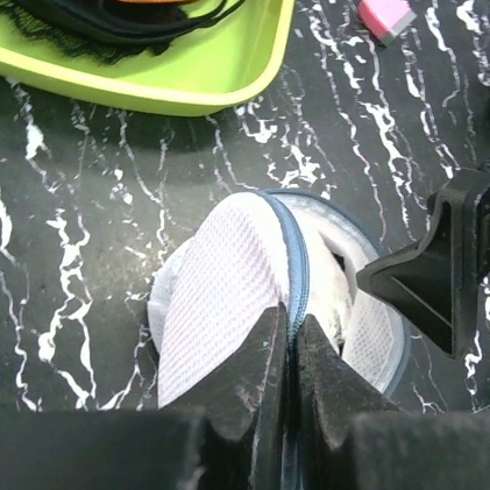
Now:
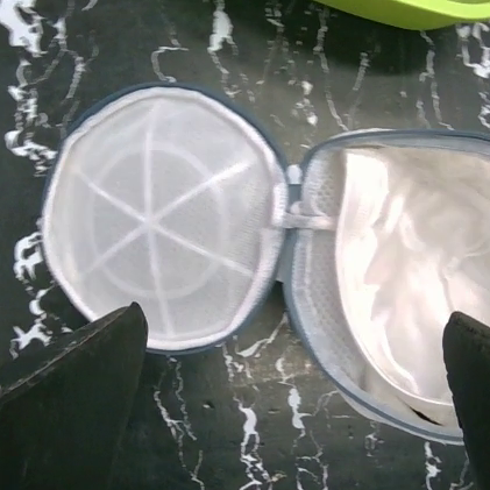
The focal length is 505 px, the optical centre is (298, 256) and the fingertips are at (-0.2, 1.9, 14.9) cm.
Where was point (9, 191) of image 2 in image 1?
out of view
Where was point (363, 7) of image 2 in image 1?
[150, 107]
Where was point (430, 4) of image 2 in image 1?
[198, 99]
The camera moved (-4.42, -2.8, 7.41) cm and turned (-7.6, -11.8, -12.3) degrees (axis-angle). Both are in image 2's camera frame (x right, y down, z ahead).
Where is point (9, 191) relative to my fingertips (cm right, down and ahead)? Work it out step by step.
Same point in image 1: out of view, so can't triangulate
Depth ≈ 31.5 cm
Right of the camera ≈ -18.2 cm
Down from the camera ≈ -4.1 cm
Offset = (right, down, depth) − fingertips = (-18.2, -4.1, 31.5) − (-0.2, 1.9, 14.9) = (-18.0, -6.0, 16.6) cm
Between the fingers? no
